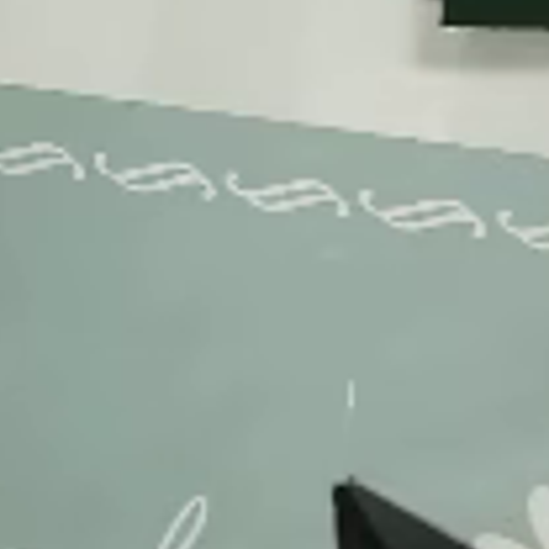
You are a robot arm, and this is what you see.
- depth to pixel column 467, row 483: 34.1 cm
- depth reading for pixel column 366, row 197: 32.6 cm
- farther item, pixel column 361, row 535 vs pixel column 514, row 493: Pixel column 514, row 493
